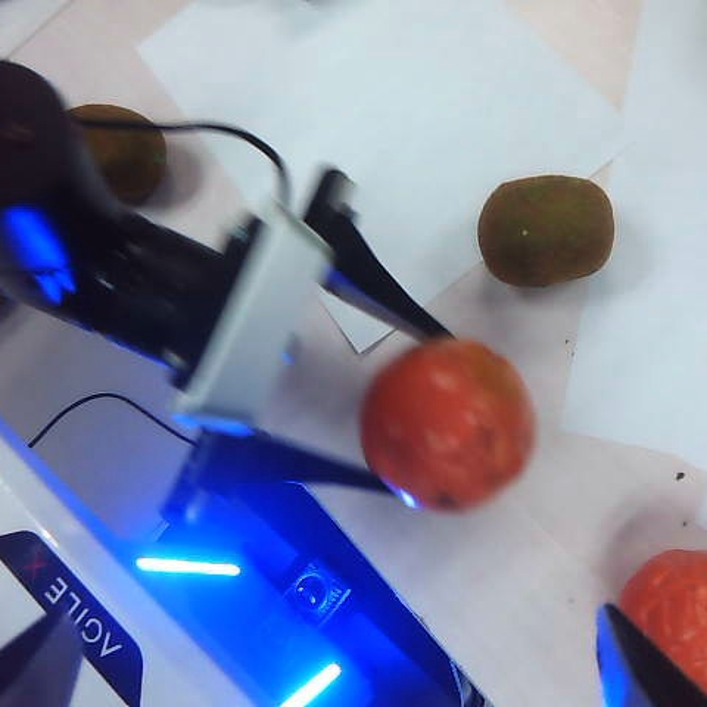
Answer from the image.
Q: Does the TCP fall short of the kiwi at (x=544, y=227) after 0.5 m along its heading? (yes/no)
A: no
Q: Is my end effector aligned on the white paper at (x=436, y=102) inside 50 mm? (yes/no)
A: yes
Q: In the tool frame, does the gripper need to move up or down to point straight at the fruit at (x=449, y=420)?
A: down
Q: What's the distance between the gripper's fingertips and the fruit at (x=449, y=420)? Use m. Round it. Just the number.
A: 0.17
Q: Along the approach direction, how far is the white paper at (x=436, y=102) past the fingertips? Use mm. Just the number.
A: 389
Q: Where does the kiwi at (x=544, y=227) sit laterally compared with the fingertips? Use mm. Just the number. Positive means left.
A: -79
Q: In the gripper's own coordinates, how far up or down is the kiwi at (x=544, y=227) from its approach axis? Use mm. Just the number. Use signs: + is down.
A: 44
